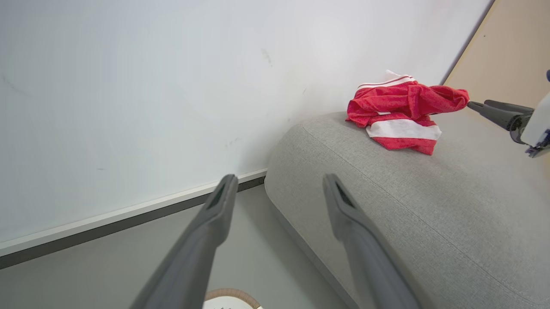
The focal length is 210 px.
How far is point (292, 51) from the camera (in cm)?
52.3
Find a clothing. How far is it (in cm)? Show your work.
Location: (399, 112)
Opposite edges: (396, 149), (414, 79)
Size in pixels = √((414 − 396)² + (149 − 79)²) = 72 px
Actual size ≈ 15.3 cm
Distance = focal length × actual size / size in pixels = 210 × 15.3 / 72 = 44.6 cm
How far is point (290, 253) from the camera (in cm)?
58.5
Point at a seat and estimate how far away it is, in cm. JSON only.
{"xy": [386, 206], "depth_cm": 35.3}
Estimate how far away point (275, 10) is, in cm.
43.6
